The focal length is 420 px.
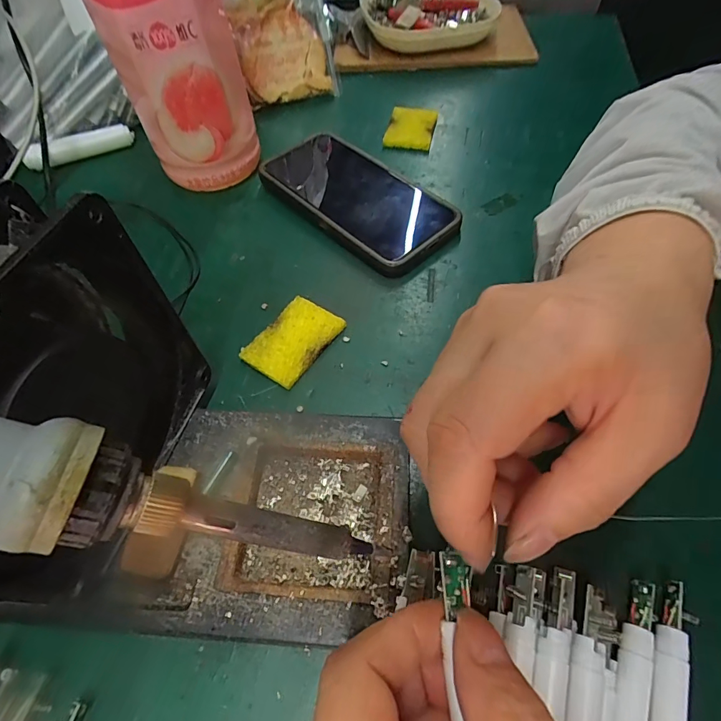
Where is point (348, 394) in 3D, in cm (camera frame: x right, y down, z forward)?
(-0.7, 1.9, 24.1)

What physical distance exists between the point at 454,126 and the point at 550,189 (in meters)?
0.118

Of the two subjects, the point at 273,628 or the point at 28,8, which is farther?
the point at 28,8

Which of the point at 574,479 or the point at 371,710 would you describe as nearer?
the point at 371,710

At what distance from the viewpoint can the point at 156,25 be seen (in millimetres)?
251

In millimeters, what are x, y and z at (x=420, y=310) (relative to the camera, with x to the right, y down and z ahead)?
(39, -32, 271)

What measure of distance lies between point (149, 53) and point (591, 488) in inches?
13.05

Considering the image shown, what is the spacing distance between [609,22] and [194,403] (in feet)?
2.022

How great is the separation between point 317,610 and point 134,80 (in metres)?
0.336

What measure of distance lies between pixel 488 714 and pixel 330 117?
0.435 meters

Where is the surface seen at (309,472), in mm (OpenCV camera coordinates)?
(-26, 57, 214)

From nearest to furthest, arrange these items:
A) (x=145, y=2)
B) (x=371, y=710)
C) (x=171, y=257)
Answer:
1. (x=371, y=710)
2. (x=145, y=2)
3. (x=171, y=257)

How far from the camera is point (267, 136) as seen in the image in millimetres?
390

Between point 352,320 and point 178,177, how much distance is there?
0.641ft

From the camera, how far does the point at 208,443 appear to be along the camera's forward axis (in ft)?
0.711

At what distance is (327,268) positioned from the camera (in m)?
0.294

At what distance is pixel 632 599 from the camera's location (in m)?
0.176

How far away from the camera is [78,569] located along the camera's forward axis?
0.566 feet

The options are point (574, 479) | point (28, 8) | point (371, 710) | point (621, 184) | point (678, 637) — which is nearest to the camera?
point (371, 710)

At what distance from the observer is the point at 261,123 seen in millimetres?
393

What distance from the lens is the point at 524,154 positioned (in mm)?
363

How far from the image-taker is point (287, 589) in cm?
17.8

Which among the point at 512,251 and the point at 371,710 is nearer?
the point at 371,710
